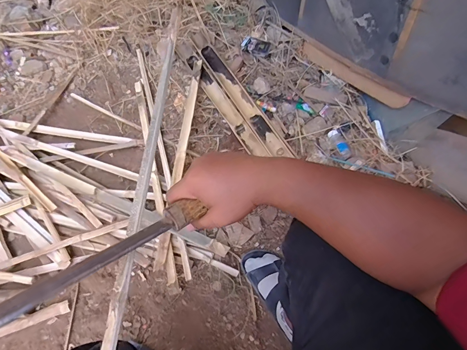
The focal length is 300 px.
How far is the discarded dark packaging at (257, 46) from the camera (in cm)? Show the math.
Endpoints: (241, 42), (270, 51)
Actual size ≈ 10.9 cm
Apparent size = √((270 - 241)² + (51 - 42)²) = 30 px
Depth = focal length × actual size / apparent size = 300 × 10.9 / 30 = 109.0 cm
